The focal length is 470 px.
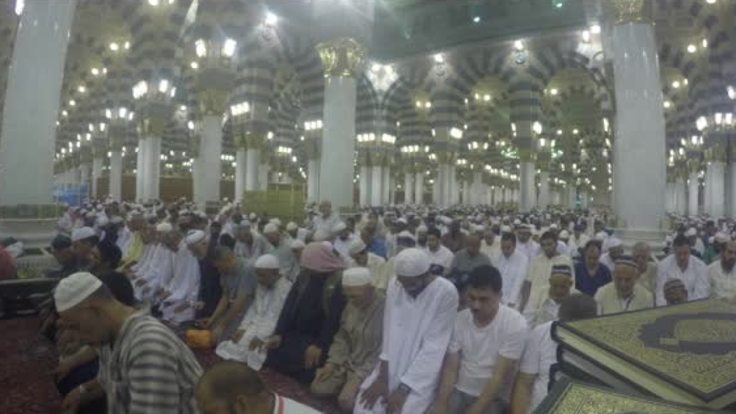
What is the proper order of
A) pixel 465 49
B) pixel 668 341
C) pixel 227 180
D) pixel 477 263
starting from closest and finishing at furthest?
pixel 668 341, pixel 477 263, pixel 465 49, pixel 227 180

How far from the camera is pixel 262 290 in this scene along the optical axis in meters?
3.54

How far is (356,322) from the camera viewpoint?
2810mm

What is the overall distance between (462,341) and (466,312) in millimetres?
137

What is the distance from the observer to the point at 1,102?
19.2m

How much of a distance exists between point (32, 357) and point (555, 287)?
3.54m

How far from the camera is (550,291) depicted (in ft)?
9.11

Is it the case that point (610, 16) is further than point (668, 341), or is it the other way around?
point (610, 16)

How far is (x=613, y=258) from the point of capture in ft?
14.0

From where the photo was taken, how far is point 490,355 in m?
2.12

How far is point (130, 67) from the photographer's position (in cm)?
1462

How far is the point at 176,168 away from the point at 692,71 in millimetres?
26803

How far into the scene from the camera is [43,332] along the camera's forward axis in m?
3.40

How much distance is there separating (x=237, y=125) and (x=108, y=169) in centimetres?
1504

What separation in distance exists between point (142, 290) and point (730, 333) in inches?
193

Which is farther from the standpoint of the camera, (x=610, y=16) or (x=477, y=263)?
(x=610, y=16)

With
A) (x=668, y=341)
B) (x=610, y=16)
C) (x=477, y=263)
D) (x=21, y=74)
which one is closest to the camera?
(x=668, y=341)

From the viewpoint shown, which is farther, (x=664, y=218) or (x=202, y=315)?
(x=664, y=218)

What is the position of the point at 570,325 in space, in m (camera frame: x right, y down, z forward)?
(0.53, 0.31, 1.24)

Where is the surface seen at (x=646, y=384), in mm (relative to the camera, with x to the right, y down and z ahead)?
(599, 382, 1010)

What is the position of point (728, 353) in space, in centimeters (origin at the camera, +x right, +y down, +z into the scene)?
(84, 34, 109)

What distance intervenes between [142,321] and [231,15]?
10.2 metres

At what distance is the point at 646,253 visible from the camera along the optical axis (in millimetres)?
3726
